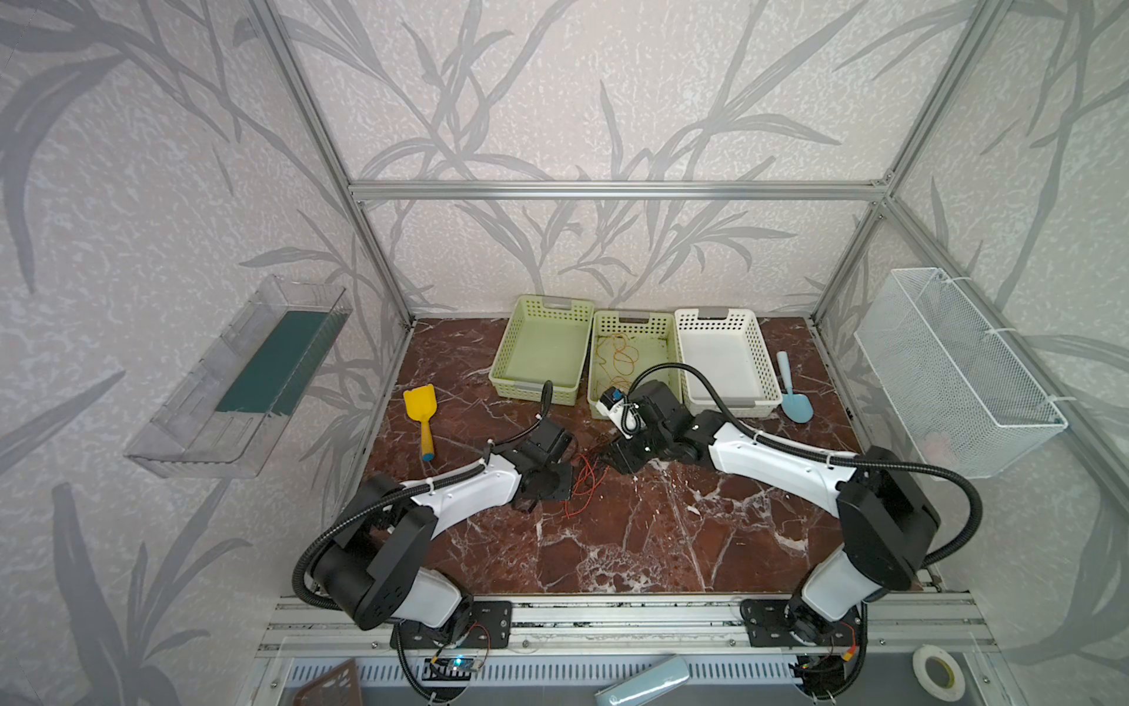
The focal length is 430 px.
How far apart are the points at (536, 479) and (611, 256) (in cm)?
66.4
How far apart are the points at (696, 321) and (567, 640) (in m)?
0.784
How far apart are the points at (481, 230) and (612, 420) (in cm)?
59.8
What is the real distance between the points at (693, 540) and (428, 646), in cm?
50.4
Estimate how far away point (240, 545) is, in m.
0.704
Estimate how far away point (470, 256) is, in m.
1.124
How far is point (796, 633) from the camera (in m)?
0.729
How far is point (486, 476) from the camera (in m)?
0.582
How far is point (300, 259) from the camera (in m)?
0.846
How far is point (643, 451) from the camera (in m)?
0.744
